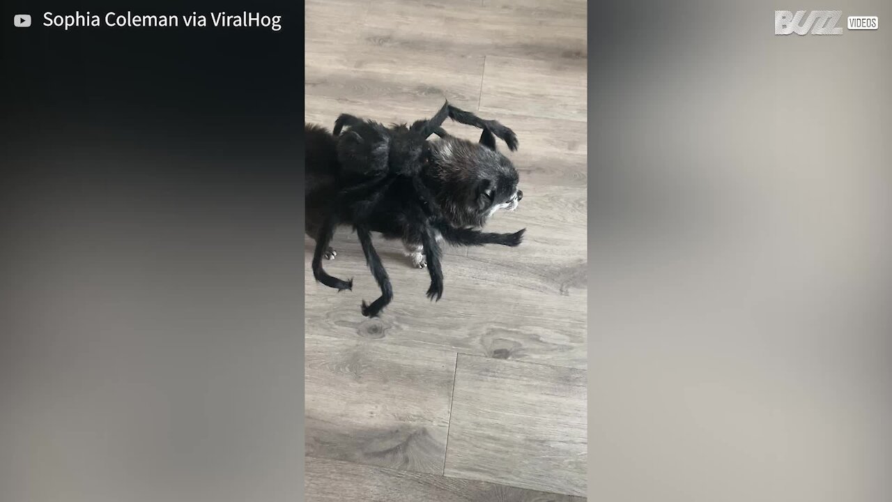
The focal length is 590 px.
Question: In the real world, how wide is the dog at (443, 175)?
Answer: Close to 21.5 centimeters.

